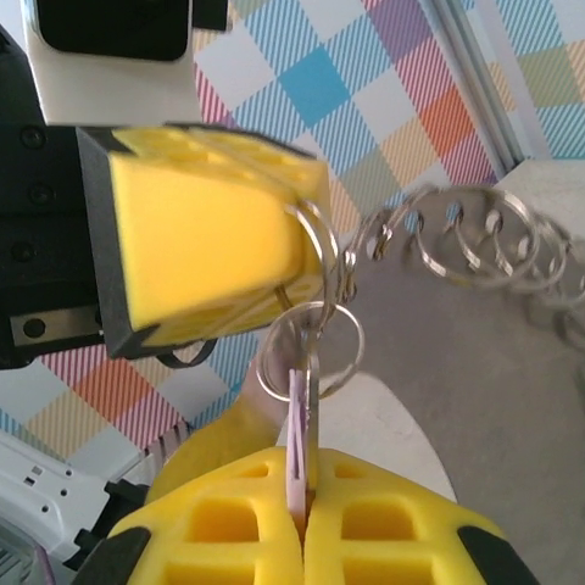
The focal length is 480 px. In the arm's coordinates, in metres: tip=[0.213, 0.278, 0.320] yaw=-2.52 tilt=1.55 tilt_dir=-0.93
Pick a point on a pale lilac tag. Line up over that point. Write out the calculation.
Pale lilac tag: at (297, 512)
Spot straight below the gripper: below the picture
Offset right in the picture ≈ 0.007 m
Offset up in the picture ≈ -0.021 m (measured in the arm's xy plane; from this camera angle, the point appears above the landing spot)
Picture right, in the arm's axes = (cos(yaw), sin(yaw)) = (cos(-2.52), sin(-2.52)) = (-0.813, -0.582)
Picture up, in the arm's axes = (-sin(yaw), cos(yaw)) = (0.582, -0.813)
Move = offset right × picture right + offset up × picture up = 0.007 × (-0.813, -0.582) + (-0.021) × (0.582, -0.813) = (-0.018, 0.013) m
Target = tip + move = (0.213, 0.278) + (-0.018, 0.013) = (0.195, 0.291) m
Length of the move = √((-0.018)² + 0.013²) = 0.022 m
Lined up already (within 0.02 m)? 0.022 ≥ 0.02, so no
